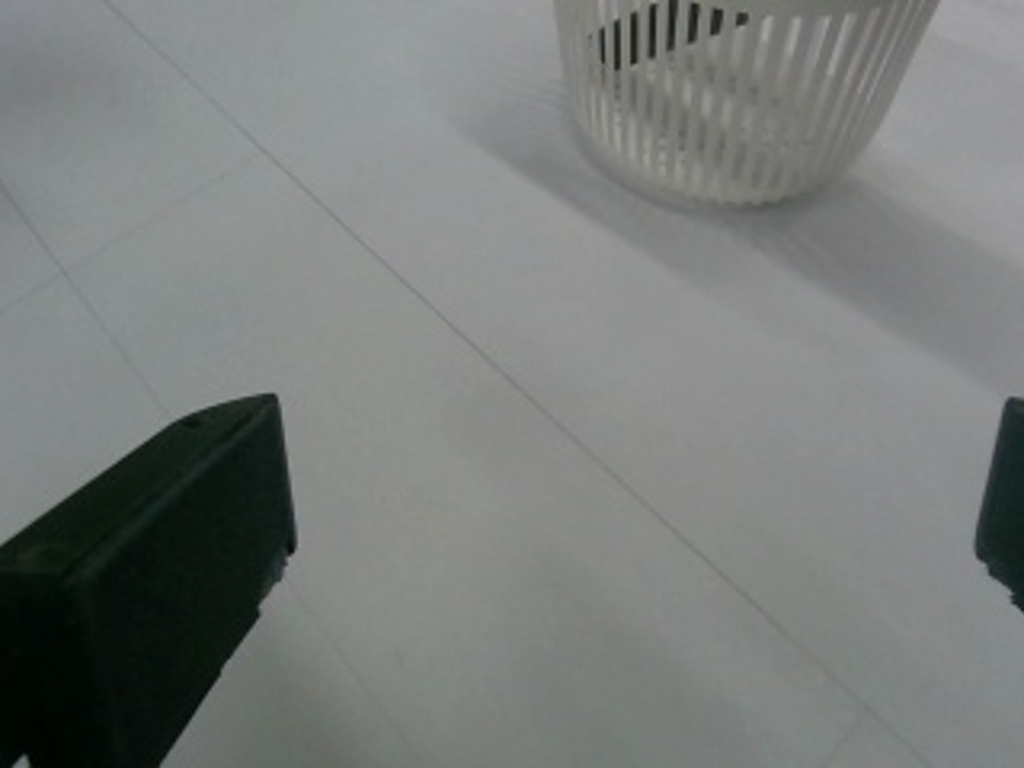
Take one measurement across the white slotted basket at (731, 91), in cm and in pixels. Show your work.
Actual size ≈ 11.1 cm
Edge pixels: (574, 102), (888, 102)
Size in the image = 888 - 574 = 314 px
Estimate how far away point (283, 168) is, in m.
0.29
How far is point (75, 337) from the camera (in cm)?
25.5
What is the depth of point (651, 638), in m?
0.19
